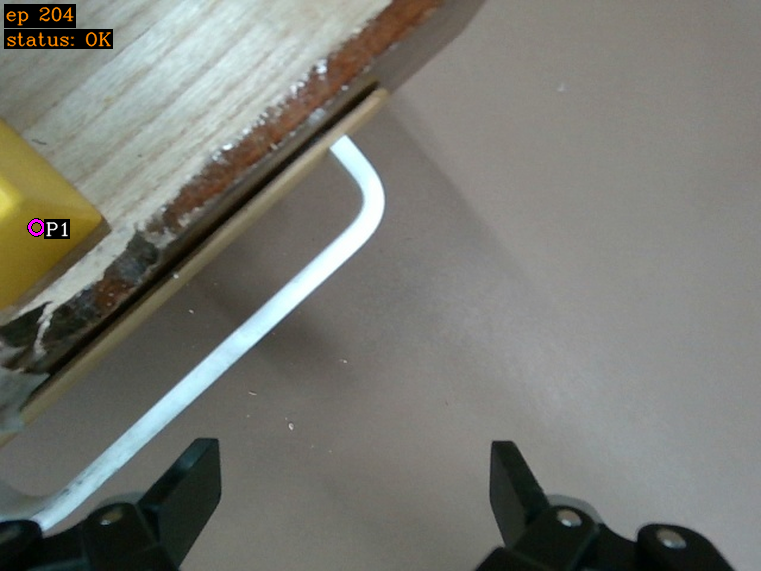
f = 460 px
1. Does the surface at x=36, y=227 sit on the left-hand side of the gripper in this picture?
Yes
